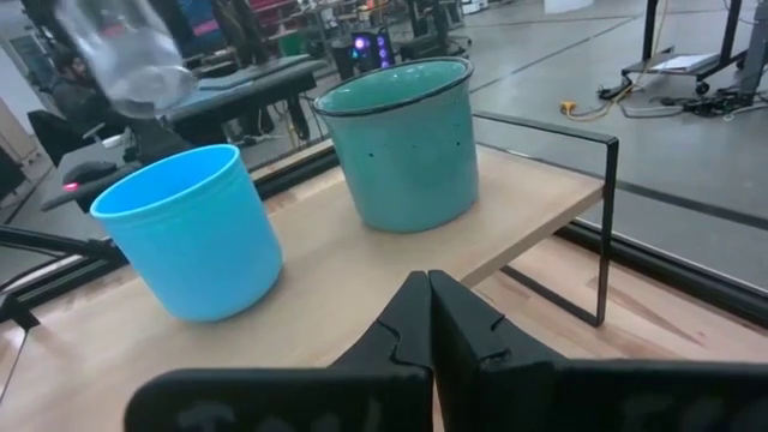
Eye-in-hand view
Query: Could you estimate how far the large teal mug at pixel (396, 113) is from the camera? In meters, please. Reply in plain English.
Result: The camera sees the large teal mug at pixel (396, 113) at a depth of 0.224m.
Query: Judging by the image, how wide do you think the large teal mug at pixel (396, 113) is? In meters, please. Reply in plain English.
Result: The width of the large teal mug at pixel (396, 113) is 0.092m.
